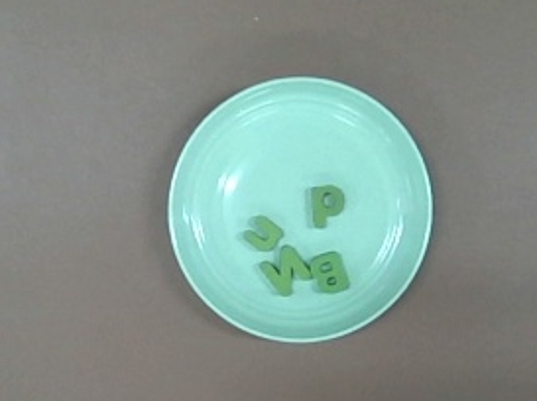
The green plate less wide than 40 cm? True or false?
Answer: true
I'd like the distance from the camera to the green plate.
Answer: Approximately 60 cm.
